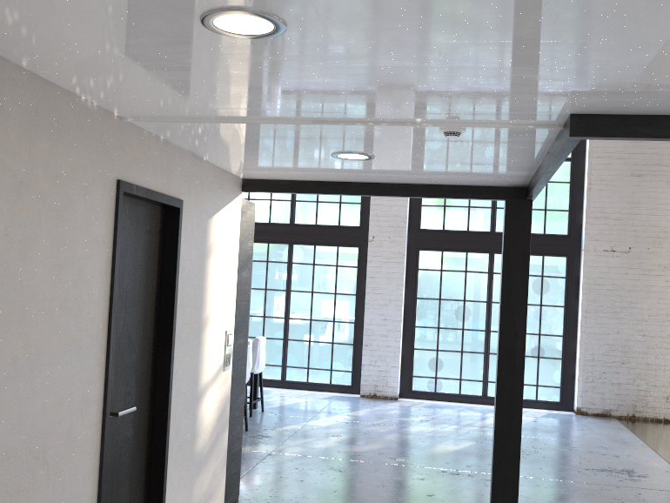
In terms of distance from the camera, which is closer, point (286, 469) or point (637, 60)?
point (637, 60)

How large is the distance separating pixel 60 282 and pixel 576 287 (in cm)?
935

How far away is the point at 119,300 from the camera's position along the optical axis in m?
3.47

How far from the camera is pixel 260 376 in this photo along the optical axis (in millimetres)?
9427

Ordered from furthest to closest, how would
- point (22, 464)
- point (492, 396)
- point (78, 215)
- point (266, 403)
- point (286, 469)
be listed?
point (492, 396) → point (266, 403) → point (286, 469) → point (78, 215) → point (22, 464)

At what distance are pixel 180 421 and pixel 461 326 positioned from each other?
7701mm

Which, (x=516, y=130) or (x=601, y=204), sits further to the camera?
(x=601, y=204)

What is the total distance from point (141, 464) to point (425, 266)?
26.5 ft

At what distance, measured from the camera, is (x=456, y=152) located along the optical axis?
146 inches

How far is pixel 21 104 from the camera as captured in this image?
2.55 metres

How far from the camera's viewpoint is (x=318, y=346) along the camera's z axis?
11.7m

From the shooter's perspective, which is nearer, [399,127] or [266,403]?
[399,127]

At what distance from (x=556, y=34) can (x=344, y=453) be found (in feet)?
19.7

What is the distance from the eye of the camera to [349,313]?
1163 centimetres

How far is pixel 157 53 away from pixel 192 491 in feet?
9.42

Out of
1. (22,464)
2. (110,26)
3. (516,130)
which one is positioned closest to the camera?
(110,26)

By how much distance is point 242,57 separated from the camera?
2.31m

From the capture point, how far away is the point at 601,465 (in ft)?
24.8

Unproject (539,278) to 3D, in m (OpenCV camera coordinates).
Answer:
(2.95, 0.38, 11.21)

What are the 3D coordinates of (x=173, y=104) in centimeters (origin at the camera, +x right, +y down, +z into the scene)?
(-63, -57, 299)

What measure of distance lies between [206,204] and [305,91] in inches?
73.2

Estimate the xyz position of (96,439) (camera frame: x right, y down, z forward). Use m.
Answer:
(-0.99, 0.78, 3.17)

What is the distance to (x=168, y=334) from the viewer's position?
12.9ft
